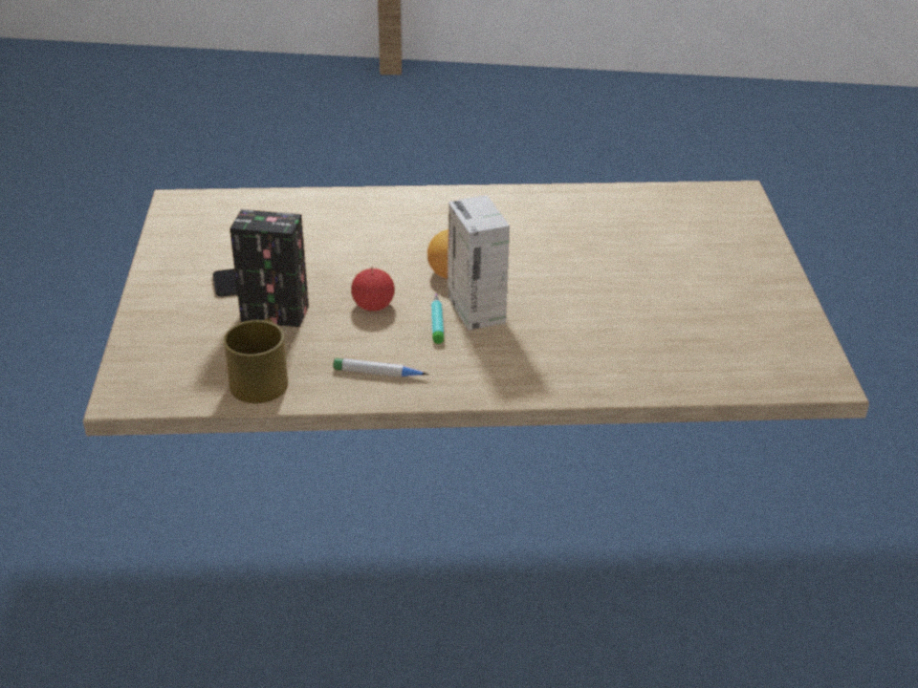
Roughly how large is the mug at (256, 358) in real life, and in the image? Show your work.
Physical size ≈ 11.6 cm
Edges: (251, 321), (262, 403)
Apparent size = √((262 − 251)² + (403 − 321)²) = 83 px
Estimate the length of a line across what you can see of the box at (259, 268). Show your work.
Physical size ≈ 10.2 cm
Edges: (234, 271), (305, 265)
Apparent size = √((305 − 234)² + (271 − 265)²) = 71 px
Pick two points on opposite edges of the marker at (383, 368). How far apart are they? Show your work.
Physical size ≈ 13.7 cm
Edges: (333, 363), (429, 374)
Apparent size = √((429 − 333)² + (374 − 363)²) = 97 px
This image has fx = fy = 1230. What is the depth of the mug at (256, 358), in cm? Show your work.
Distance from the camera = focal length × physical size / apparent size = 1230 × 11.6 / 83 = 171.9 cm
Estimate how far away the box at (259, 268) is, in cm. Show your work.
Distance from the camera = focal length × physical size / apparent size = 1230 × 10.2 / 71 = 176.7 cm
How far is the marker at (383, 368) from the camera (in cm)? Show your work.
Distance from the camera = focal length × physical size / apparent size = 1230 × 13.7 / 97 = 173.7 cm
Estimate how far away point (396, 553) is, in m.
2.507
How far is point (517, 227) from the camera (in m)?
2.066
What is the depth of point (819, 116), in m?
4.145
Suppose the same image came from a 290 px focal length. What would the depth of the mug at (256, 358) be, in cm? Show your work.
Distance from the camera = focal length × physical size / apparent size = 290 × 11.6 / 83 = 40.5 cm
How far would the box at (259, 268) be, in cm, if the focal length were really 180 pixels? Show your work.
Distance from the camera = focal length × physical size / apparent size = 180 × 10.2 / 71 = 25.9 cm
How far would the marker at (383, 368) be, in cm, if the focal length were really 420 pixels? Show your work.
Distance from the camera = focal length × physical size / apparent size = 420 × 13.7 / 97 = 59.3 cm
